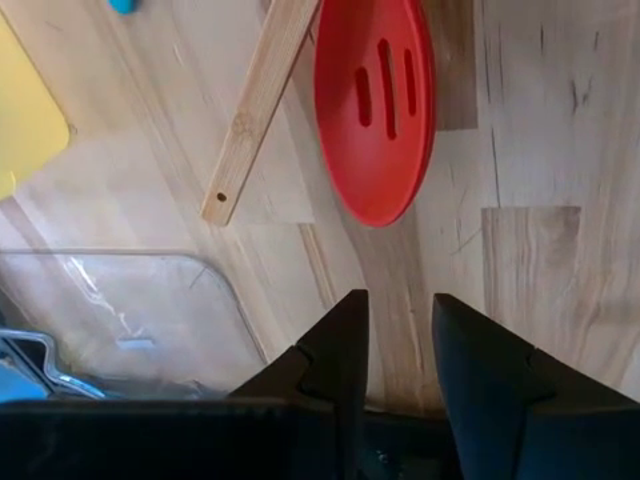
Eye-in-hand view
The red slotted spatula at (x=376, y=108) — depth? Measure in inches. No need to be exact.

~7 in

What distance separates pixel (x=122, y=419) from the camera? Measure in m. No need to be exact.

~0.04 m

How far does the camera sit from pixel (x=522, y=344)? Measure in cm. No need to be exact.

~7 cm

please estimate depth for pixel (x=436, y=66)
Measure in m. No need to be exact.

~0.17 m

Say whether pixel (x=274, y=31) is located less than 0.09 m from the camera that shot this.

no

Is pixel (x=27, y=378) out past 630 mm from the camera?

no

